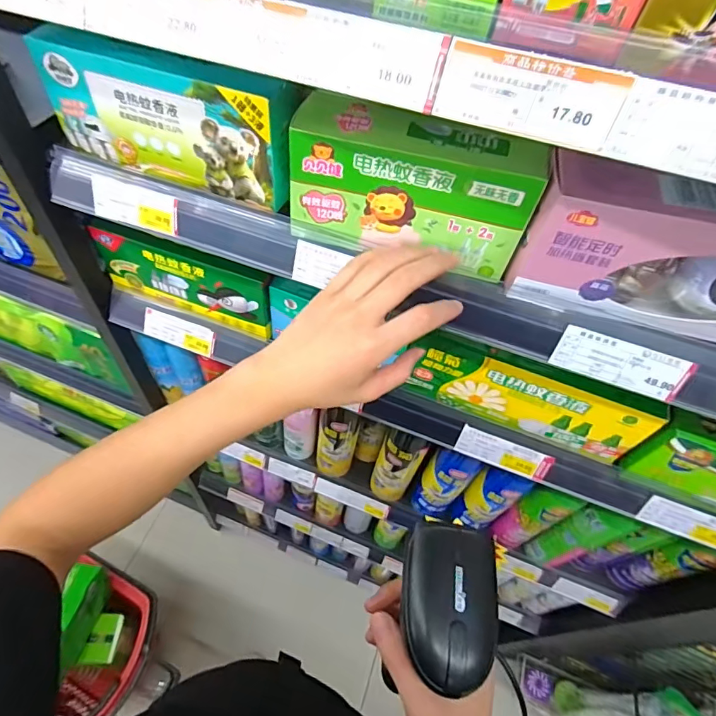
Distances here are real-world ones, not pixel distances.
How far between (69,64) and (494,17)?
0.342m

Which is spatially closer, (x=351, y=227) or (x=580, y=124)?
(x=580, y=124)

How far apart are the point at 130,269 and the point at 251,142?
0.275 meters

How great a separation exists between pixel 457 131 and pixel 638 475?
0.405m

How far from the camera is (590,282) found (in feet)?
1.184

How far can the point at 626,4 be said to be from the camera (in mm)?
230

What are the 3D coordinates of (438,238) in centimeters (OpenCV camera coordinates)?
(6.4, -9.7, 37.5)

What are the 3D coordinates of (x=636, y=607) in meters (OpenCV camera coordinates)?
(0.446, 0.402, 0.797)

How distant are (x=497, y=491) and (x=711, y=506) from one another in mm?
235

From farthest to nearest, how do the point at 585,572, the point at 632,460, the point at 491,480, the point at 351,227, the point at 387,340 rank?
1. the point at 585,572
2. the point at 491,480
3. the point at 632,460
4. the point at 351,227
5. the point at 387,340

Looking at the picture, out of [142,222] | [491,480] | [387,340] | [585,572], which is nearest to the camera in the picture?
[387,340]

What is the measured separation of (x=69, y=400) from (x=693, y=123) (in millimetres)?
1274

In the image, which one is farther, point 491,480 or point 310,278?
point 491,480

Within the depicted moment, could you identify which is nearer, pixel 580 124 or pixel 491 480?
pixel 580 124

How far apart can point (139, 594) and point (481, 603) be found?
104.0cm

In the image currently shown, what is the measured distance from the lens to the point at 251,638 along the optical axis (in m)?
1.439

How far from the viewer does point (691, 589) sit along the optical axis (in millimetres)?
692

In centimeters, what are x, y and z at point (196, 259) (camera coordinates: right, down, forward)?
(-18.3, -11.2, 50.1)

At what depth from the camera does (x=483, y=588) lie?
330mm

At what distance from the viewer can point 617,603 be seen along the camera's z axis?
0.810 metres

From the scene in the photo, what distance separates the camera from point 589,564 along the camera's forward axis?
0.790 m

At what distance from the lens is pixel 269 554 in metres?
1.515

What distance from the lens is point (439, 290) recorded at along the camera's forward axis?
1.395 feet
